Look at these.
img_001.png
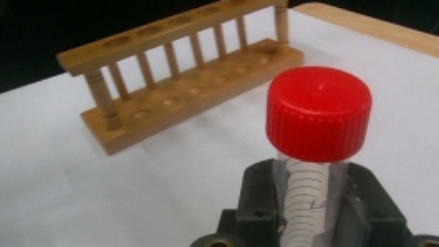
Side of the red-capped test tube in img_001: right.
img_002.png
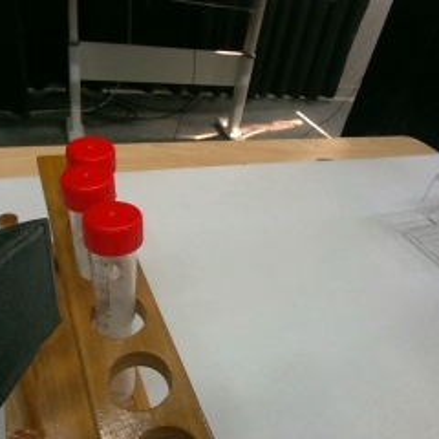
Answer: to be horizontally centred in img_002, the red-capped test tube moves right.
